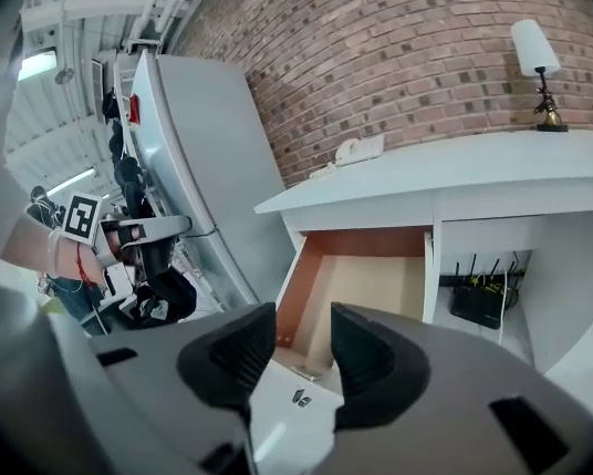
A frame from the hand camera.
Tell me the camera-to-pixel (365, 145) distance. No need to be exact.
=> 53 centimeters
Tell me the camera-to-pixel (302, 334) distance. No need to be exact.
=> 38 centimeters
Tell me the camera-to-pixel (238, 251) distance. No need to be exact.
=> 71 centimeters
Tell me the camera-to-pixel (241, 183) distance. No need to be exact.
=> 72 centimeters
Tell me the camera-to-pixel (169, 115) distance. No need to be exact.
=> 45 centimeters
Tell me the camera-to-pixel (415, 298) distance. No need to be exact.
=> 29 centimeters
